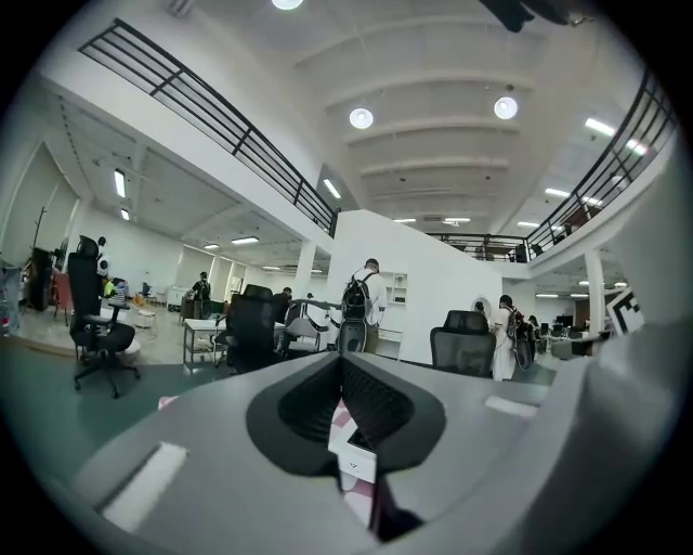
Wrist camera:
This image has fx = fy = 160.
Q1. Order the spot at x=425, y=166 and the spot at x=275, y=181 by distance to the camera: which is closest? Format: JSON
A1. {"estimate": "spot at x=275, y=181"}

Q2. Camera distance of the spot at x=219, y=252 in m? Format: JSON
A2. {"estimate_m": 5.27}

Q3. Please report the distance between the lens and the spot at x=467, y=256. Give it in m. Format: JSON
A3. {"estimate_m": 3.02}

Q4. Check the photo: how much farther is the spot at x=374, y=227 than the spot at x=300, y=201 in m? Format: JSON
A4. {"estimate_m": 0.55}

